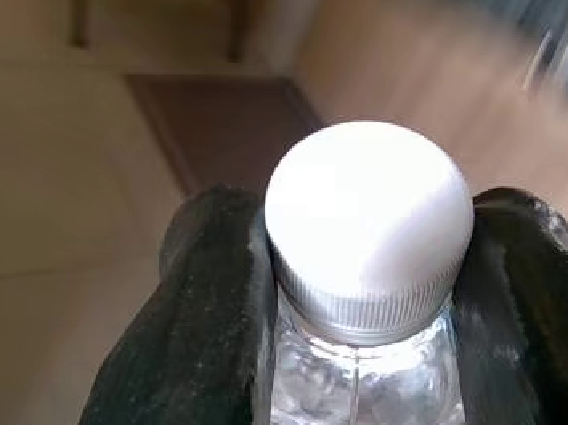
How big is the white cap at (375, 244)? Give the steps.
Actual size ≈ 3.0 cm
Edge pixels: (348, 122), (396, 338)
Apparent size = √((396 − 348)² + (338 − 122)²) = 221 px
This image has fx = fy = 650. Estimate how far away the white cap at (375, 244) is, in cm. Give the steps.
Depth = focal length × actual size ÷ apparent size = 650 × 3.0 ÷ 221 = 8.8 cm
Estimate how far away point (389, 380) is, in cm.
10.5
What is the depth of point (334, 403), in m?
0.106
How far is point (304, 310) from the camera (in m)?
0.085
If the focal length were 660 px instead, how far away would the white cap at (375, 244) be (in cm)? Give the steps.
Depth = focal length × actual size ÷ apparent size = 660 × 3.0 ÷ 221 = 9.0 cm
